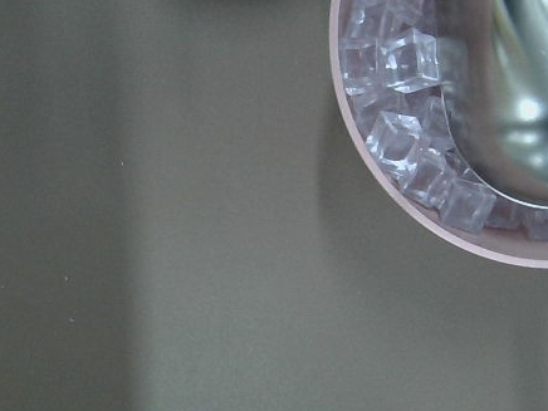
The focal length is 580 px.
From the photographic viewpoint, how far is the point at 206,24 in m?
0.334

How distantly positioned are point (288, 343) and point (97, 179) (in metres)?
0.150

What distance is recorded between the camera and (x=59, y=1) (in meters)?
0.328

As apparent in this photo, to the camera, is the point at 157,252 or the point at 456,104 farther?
the point at 157,252

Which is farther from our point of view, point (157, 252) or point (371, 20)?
point (157, 252)

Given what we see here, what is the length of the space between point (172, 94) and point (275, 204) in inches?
3.45

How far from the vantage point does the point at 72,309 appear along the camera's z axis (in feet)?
1.118

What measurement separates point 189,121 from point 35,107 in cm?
8.8

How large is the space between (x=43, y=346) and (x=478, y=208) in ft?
0.839

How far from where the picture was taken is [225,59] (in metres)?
0.336

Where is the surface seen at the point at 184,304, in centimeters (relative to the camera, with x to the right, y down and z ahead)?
(-5.4, 5.9, 34.5)

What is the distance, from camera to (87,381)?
0.344 meters

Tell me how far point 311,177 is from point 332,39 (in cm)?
11.2

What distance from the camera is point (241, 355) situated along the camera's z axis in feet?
1.144

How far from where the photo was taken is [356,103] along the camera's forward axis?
0.278 metres

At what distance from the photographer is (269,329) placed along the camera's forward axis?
1.144ft

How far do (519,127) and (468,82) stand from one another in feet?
0.108

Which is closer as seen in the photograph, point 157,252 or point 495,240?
point 495,240

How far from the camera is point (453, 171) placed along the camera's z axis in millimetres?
281

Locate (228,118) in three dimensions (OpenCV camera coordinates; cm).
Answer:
(-2.7, -5.1, 33.9)

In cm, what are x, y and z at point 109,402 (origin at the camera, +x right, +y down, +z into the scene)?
(-9.8, 11.9, 34.6)
